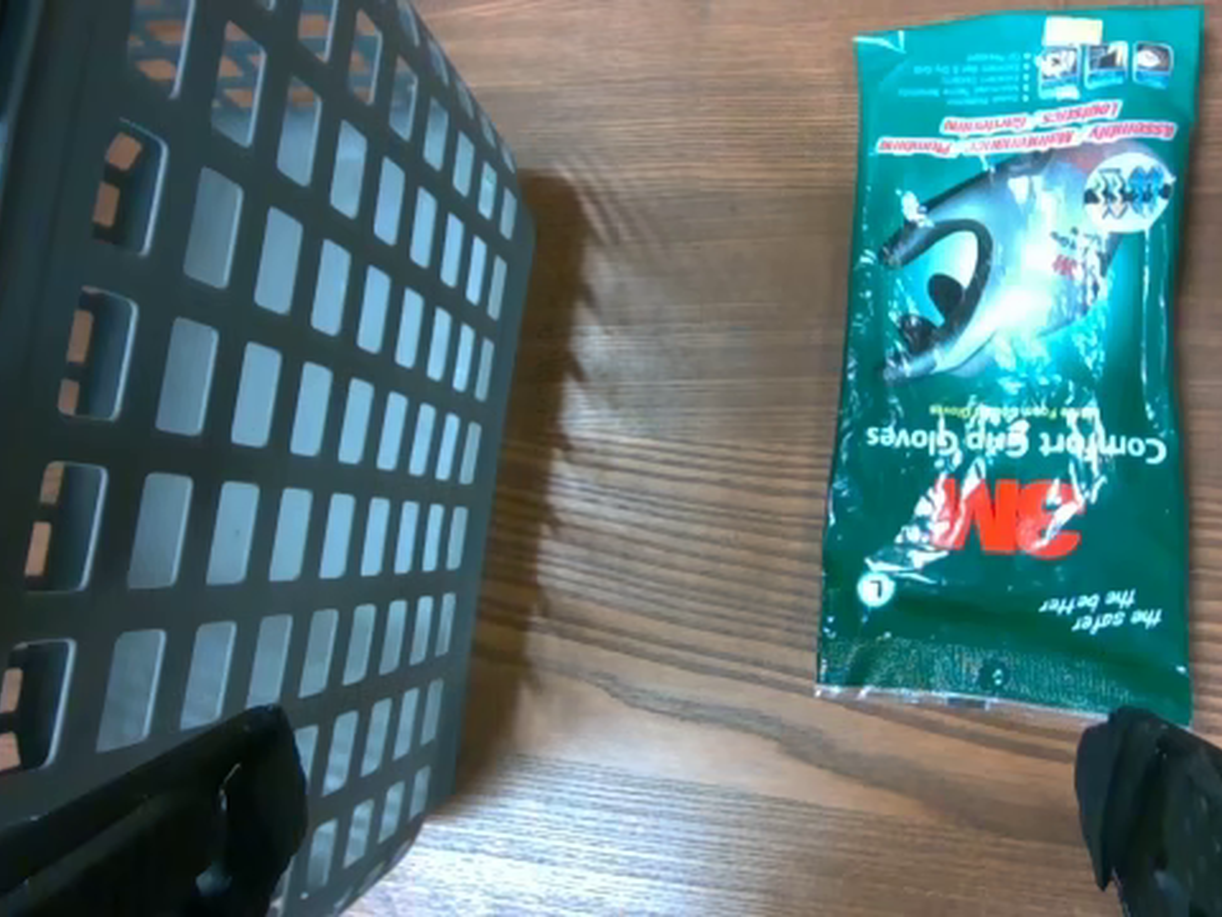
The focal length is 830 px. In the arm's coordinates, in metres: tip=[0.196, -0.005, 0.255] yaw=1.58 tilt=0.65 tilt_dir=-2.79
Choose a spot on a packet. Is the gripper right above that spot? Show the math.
Packet: pixel (1009, 487)
Spot straight below the gripper: (852, 631)
Gap right in the picture ≈ 0.064 m
Gap up in the picture ≈ 0.058 m
Picture right, in the arm's axes = (cos(yaw), sin(yaw)) = (cos(1.58), sin(1.58)) = (-0.009, 1.000)
Picture up, in the arm's axes = (-sin(yaw), cos(yaw)) = (-1.000, -0.009)
Move = gap right × picture right + gap up × picture up = 0.064 × (-0.009, 1.000) + 0.058 × (-1.000, -0.009) = (-0.059, 0.063) m
Goal = tip + move = (0.196, -0.005) + (-0.059, 0.063) = (0.137, 0.058) m
Length of the move = √((-0.059)² + 0.063²) = 0.086 m
Lined up (within 0.02 m)? 0.086 ≥ 0.02, so no
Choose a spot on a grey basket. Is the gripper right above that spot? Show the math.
Grey basket: pixel (217, 271)
Spot straight below the gripper: (852, 631)
Gap right in the picture ≈ -0.134 m
Gap up in the picture ≈ 0.093 m
Picture right, in the arm's axes = (cos(yaw), sin(yaw)) = (cos(1.58), sin(1.58)) = (-0.009, 1.000)
Picture up, in the arm's axes = (-sin(yaw), cos(yaw)) = (-1.000, -0.009)
Move = gap right × picture right + gap up × picture up = -0.134 × (-0.009, 1.000) + 0.093 × (-1.000, -0.009) = (-0.092, -0.135) m
Goal = tip + move = (0.196, -0.005) + (-0.092, -0.135) = (0.104, -0.140) m
Length of the move = √((-0.092)² + (-0.135)²) = 0.163 m
Lined up (within 0.02 m)? 0.163 ≥ 0.02, so no
